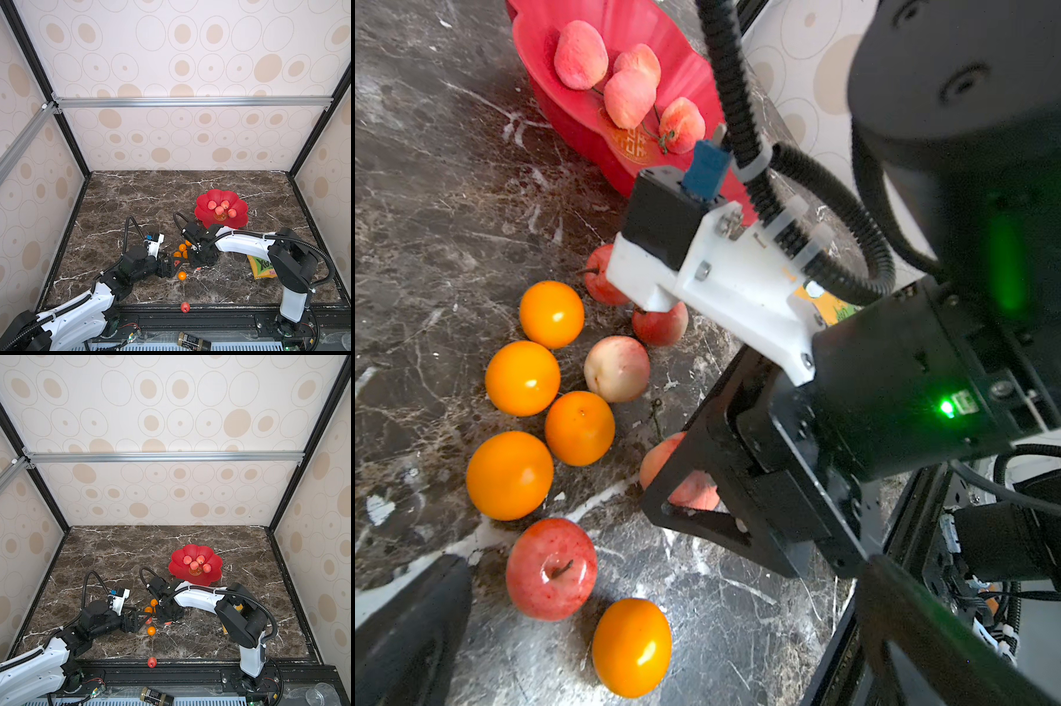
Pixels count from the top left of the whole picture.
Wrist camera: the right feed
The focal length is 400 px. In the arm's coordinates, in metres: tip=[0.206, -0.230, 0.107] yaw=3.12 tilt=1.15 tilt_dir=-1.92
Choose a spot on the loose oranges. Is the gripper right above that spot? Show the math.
Loose oranges: pixel (524, 378)
Spot straight below the gripper: (546, 592)
Error right in the image ≈ -0.023 m
Error up in the image ≈ 0.077 m
Image right, in the arm's axes = (cos(yaw), sin(yaw)) = (cos(3.12), sin(3.12)) = (-1.000, 0.022)
Image up, in the arm's axes = (-sin(yaw), cos(yaw)) = (-0.022, -1.000)
Move = error right × image right + error up × image up = -0.023 × (-1.000, 0.022) + 0.077 × (-0.022, -1.000) = (0.021, -0.078) m
New position = tip + move = (0.206, -0.230) + (0.021, -0.078) = (0.227, -0.308) m
Distance to move = √(0.021² + (-0.078)²) = 0.081 m
Lined up (within 0.02 m)? 0.081 ≥ 0.02, so no
